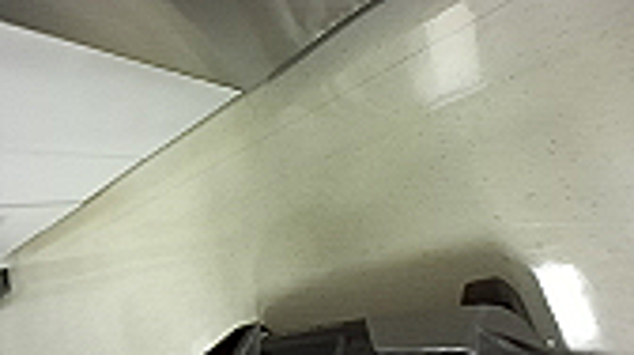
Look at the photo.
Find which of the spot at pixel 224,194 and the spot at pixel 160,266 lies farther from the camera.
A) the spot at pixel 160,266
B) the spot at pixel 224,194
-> A
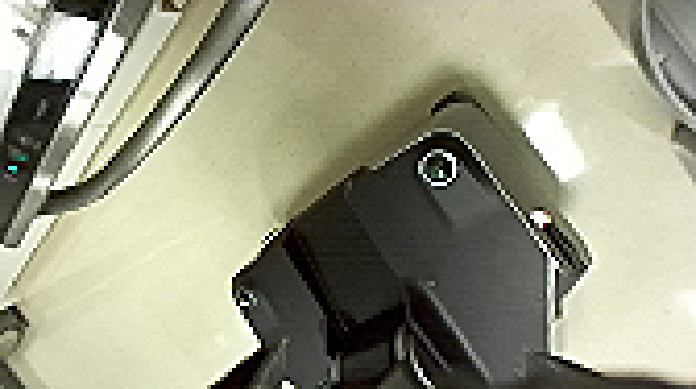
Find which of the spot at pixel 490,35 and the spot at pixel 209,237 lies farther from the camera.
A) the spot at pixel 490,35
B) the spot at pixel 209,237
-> B
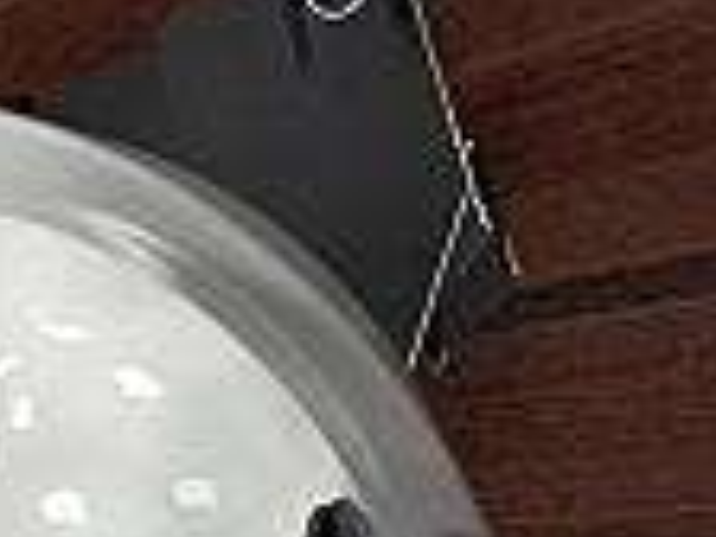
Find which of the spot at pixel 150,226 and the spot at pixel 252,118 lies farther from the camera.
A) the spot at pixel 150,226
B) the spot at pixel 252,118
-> B
